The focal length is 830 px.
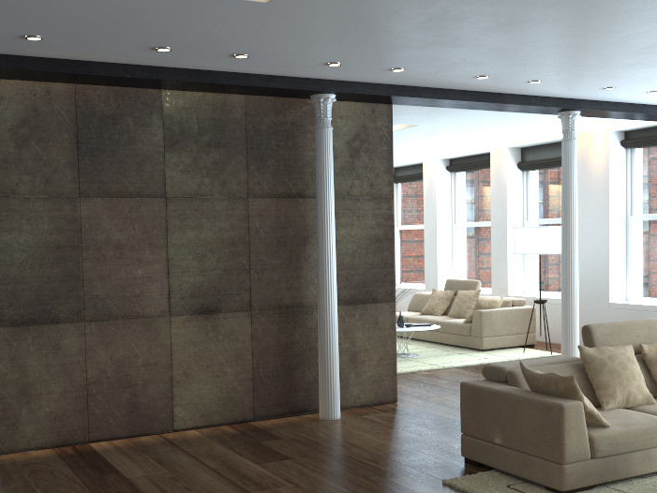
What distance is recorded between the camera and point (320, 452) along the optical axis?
20.5ft

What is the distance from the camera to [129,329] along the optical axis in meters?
6.83

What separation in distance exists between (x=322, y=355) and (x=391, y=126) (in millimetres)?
2332

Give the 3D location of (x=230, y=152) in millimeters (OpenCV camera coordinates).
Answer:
(-859, -819, 7275)

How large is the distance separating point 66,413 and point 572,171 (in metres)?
5.60

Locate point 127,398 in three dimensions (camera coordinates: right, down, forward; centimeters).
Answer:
(-167, 127, 682)

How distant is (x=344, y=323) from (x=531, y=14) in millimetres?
3495

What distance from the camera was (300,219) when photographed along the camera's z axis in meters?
7.61

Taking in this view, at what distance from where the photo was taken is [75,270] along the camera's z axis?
6.62 m

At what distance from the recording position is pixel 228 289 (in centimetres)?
726

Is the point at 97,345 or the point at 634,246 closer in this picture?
the point at 97,345

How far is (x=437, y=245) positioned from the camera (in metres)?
14.8

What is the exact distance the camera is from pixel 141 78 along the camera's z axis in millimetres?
6465

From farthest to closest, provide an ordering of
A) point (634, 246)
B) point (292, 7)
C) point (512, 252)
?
point (512, 252)
point (634, 246)
point (292, 7)

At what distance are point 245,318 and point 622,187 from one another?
256 inches

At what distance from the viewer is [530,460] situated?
5262mm

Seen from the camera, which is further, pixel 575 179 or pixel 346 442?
pixel 575 179

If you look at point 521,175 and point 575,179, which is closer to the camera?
point 575,179

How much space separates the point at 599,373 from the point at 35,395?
14.0 ft

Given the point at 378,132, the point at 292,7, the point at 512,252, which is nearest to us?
the point at 292,7

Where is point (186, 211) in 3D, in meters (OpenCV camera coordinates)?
(-1.22, -0.30, 7.08)

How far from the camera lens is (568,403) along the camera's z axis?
507 cm

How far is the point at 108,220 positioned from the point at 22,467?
6.69 ft
